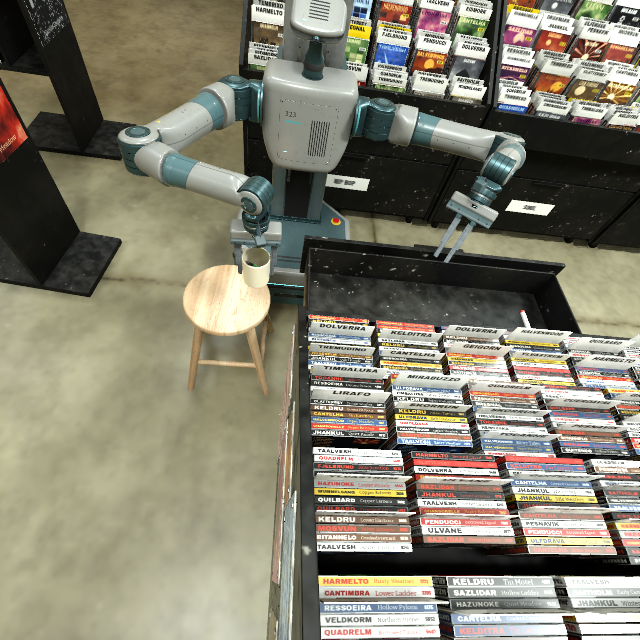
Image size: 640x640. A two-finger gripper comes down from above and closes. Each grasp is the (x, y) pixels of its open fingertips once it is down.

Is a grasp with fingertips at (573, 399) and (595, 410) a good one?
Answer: No

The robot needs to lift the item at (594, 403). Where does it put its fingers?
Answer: [[579, 394], [589, 416]]

